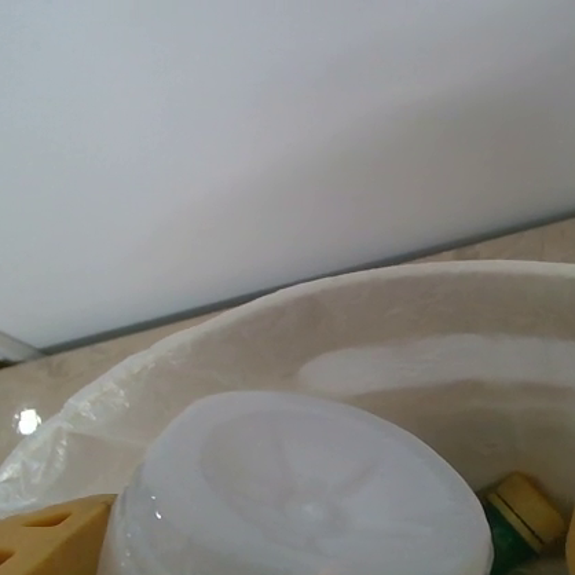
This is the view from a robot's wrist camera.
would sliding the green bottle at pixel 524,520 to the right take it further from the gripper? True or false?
True.
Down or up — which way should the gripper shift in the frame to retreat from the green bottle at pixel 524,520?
Up.
